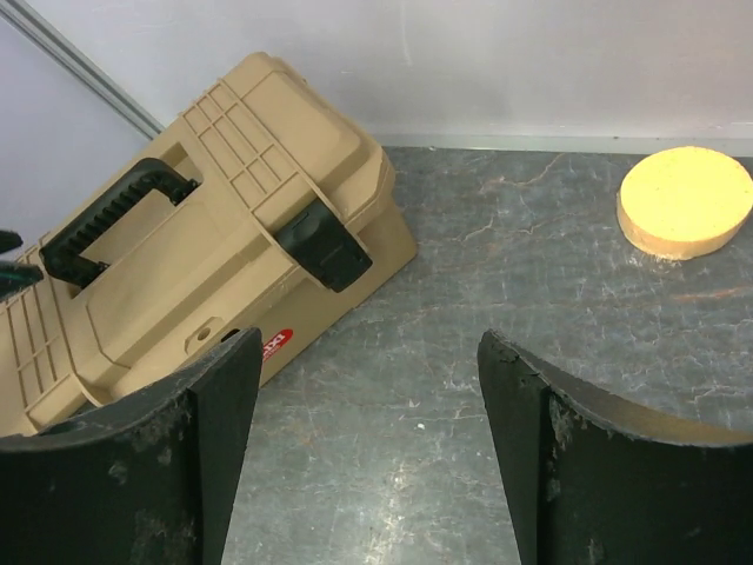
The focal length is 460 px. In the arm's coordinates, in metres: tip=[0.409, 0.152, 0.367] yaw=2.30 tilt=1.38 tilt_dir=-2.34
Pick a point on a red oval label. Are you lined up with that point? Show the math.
Red oval label: pixel (273, 346)
Going straight down, the gripper lands at: (499, 459)
Error right in the image ≈ -0.221 m
Error up in the image ≈ 0.121 m
Image right, in the arm's axes = (cos(yaw), sin(yaw)) = (cos(2.30), sin(2.30)) = (-0.666, 0.746)
Image up, in the arm's axes = (-sin(yaw), cos(yaw)) = (-0.746, -0.666)
Move = error right * image right + error up * image up = -0.221 * (-0.666, 0.746) + 0.121 * (-0.746, -0.666) = (0.057, -0.245) m
Goal = tip + move = (0.409, 0.152) + (0.057, -0.245) = (0.466, -0.093) m
Length of the move = sqrt(0.057^2 + (-0.245)^2) = 0.252 m
Lined up (within 0.02 m)? 0.252 >= 0.02, so no
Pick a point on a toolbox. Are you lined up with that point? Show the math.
Toolbox: pixel (271, 226)
Going straight down, the gripper lands at: (499, 459)
Error right in the image ≈ -0.139 m
Error up in the image ≈ 0.166 m
Image right, in the arm's axes = (cos(yaw), sin(yaw)) = (cos(2.30), sin(2.30)) = (-0.666, 0.746)
Image up, in the arm's axes = (-sin(yaw), cos(yaw)) = (-0.746, -0.666)
Move = error right * image right + error up * image up = -0.139 * (-0.666, 0.746) + 0.166 * (-0.746, -0.666) = (-0.031, -0.214) m
Goal = tip + move = (0.409, 0.152) + (-0.031, -0.214) = (0.378, -0.062) m
Length of the move = sqrt((-0.031)^2 + (-0.214)^2) = 0.216 m
Lined up (within 0.02 m)? 0.216 >= 0.02, so no
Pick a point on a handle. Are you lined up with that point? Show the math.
Handle: pixel (64, 261)
Going straight down, the gripper lands at: (499, 459)
Error right in the image ≈ -0.323 m
Error up in the image ≈ 0.150 m
Image right, in the arm's axes = (cos(yaw), sin(yaw)) = (cos(2.30), sin(2.30)) = (-0.666, 0.746)
Image up, in the arm's axes = (-sin(yaw), cos(yaw)) = (-0.746, -0.666)
Move = error right * image right + error up * image up = -0.323 * (-0.666, 0.746) + 0.150 * (-0.746, -0.666) = (0.103, -0.341) m
Goal = tip + move = (0.409, 0.152) + (0.103, -0.341) = (0.512, -0.189) m
Length of the move = sqrt(0.103^2 + (-0.341)^2) = 0.356 m
Lined up (within 0.02 m)? 0.356 >= 0.02, so no
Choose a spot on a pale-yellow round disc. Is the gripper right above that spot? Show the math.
Pale-yellow round disc: pixel (686, 199)
Going straight down, the gripper lands at: (499, 459)
Error right in the image ≈ 0.209 m
Error up in the image ≈ 0.214 m
Image right, in the arm's axes = (cos(yaw), sin(yaw)) = (cos(2.30), sin(2.30)) = (-0.666, 0.746)
Image up, in the arm's axes = (-sin(yaw), cos(yaw)) = (-0.746, -0.666)
Move = error right * image right + error up * image up = 0.209 * (-0.666, 0.746) + 0.214 * (-0.746, -0.666) = (-0.299, 0.013) m
Goal = tip + move = (0.409, 0.152) + (-0.299, 0.013) = (0.110, 0.165) m
Length of the move = sqrt((-0.299)^2 + 0.013^2) = 0.299 m
Lined up (within 0.02 m)? 0.299 >= 0.02, so no
